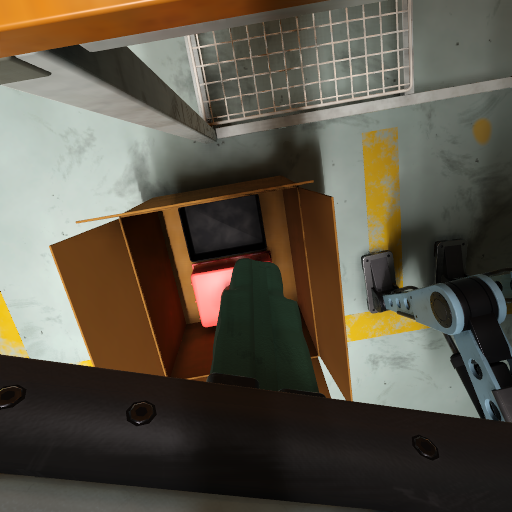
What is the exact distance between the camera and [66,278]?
523 millimetres

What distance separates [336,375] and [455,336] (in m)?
0.232

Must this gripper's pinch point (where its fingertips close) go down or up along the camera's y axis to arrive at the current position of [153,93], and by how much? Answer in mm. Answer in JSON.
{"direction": "up", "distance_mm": 127}

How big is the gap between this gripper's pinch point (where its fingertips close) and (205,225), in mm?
828

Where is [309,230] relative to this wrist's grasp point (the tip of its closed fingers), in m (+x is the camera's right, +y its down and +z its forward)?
(0.105, -0.060, 0.497)

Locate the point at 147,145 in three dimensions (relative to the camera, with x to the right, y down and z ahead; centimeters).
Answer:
(-29.3, -29.9, 89.7)

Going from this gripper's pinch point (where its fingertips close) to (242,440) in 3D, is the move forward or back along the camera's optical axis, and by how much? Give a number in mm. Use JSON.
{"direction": "back", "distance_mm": 98}

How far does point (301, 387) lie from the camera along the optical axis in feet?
0.275

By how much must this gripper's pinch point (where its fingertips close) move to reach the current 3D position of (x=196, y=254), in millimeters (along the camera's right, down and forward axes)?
(-176, -15, 832)

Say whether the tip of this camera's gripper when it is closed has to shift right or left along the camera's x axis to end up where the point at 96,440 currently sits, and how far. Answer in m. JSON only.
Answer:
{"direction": "left", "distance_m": 0.023}

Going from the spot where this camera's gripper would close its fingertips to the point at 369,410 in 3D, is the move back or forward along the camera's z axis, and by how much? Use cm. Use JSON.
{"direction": "back", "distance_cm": 8.7}

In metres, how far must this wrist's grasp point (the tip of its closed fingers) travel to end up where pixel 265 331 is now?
0.051

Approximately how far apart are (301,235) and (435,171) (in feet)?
1.694

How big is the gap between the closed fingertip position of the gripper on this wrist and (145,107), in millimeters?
145

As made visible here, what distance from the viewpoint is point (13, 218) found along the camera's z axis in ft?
3.073

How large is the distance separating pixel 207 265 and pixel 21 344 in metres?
0.658

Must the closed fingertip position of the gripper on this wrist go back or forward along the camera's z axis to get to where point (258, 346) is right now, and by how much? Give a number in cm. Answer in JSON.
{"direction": "back", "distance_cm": 5.7}

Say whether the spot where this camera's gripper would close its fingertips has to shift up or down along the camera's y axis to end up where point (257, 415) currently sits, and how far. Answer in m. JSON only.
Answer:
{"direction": "down", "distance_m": 0.018}

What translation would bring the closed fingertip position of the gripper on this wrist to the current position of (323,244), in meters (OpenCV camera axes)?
(0.119, -0.031, 0.427)

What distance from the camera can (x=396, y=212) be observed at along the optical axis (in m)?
0.986
